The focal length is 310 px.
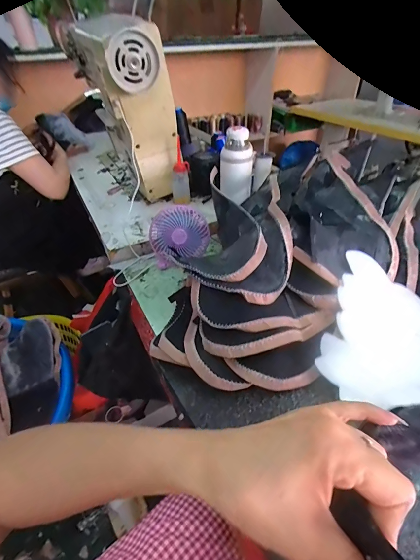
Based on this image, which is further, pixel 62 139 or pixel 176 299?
pixel 62 139

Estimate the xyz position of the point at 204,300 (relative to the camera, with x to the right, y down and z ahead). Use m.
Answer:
(-0.009, 0.034, 0.504)

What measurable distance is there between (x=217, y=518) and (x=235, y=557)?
4.7 cm

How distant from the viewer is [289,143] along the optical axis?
2330 mm

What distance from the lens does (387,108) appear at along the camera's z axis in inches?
66.95

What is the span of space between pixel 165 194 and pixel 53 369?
1.862 ft

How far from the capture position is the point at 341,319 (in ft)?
1.564

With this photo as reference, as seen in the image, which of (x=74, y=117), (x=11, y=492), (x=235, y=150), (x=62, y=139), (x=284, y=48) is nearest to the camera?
(x=11, y=492)

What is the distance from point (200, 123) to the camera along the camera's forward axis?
6.866 feet

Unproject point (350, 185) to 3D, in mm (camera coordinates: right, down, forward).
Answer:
(291, -197, 639)

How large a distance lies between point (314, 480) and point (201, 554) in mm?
334

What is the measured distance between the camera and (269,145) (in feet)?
7.419

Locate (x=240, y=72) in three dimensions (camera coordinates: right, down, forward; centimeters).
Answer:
(20.0, -134.6, 199.4)

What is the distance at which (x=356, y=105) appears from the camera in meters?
1.777

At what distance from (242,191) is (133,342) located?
468mm

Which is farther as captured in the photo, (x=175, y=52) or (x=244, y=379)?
(x=175, y=52)

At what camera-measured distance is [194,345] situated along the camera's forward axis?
0.472 meters

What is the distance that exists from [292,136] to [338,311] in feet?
7.036

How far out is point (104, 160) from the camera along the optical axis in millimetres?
1211

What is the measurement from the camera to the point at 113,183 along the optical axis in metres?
1.027

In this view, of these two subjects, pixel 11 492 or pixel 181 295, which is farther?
pixel 181 295

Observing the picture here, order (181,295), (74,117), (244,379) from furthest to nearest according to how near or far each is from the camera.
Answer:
(74,117) → (181,295) → (244,379)

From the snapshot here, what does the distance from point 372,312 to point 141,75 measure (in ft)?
2.270
